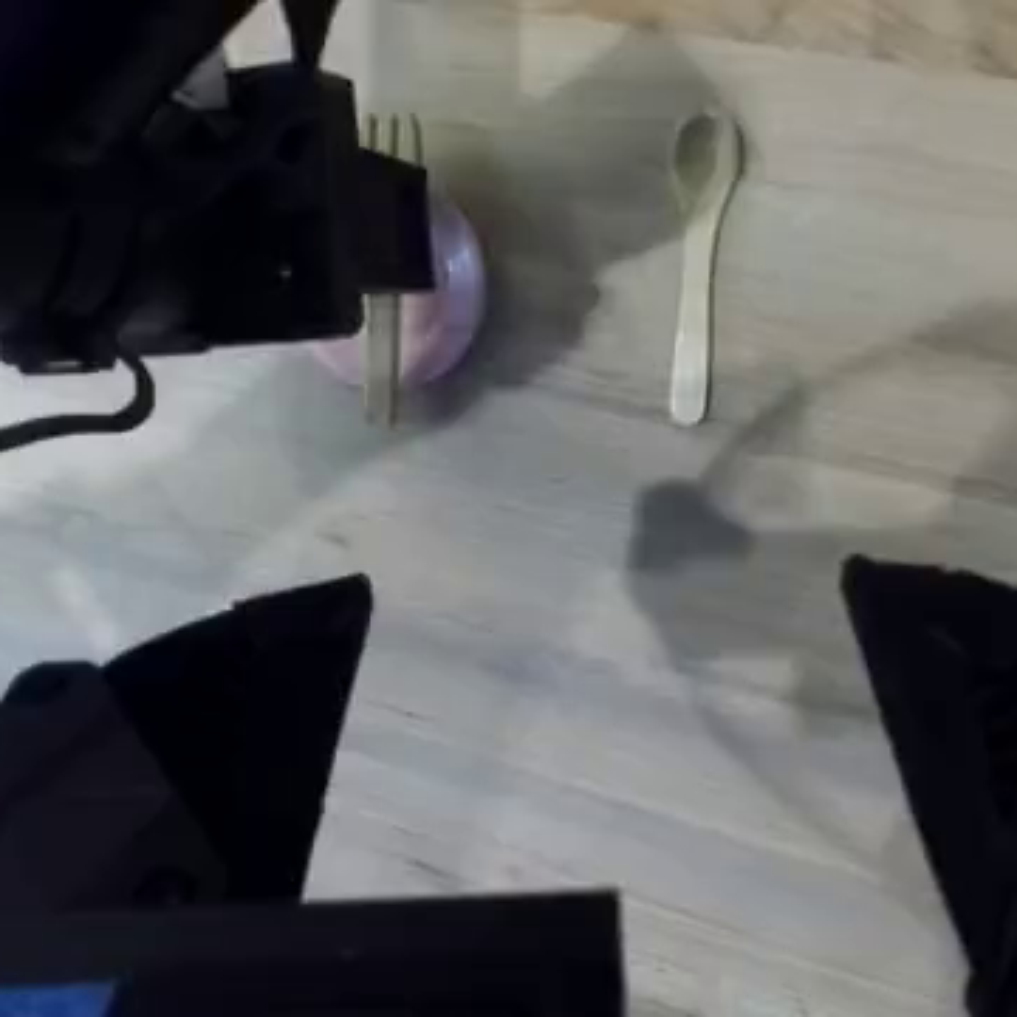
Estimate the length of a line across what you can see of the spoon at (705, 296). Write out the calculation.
Actual size ≈ 10.9 cm
Endpoints: (702, 422), (710, 112)
Size in the image = √((710 - 702)² + (422 - 112)²) = 310 px
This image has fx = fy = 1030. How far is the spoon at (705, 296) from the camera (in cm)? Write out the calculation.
Depth = focal length × actual size / size in the image = 1030 × 10.9 / 310 = 36.2 cm
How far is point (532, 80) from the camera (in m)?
0.379
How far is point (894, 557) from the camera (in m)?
0.363
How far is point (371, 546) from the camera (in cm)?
41.6
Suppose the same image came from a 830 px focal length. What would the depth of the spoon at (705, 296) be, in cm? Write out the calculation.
Depth = focal length × actual size / size in the image = 830 × 10.9 / 310 = 29.2 cm
